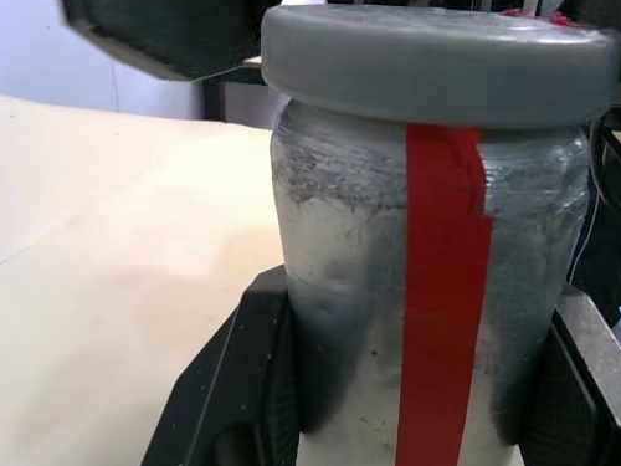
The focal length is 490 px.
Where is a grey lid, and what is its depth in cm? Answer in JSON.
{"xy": [396, 63], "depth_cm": 5.4}
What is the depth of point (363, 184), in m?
0.059
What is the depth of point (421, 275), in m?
0.060
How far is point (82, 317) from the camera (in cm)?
26.4
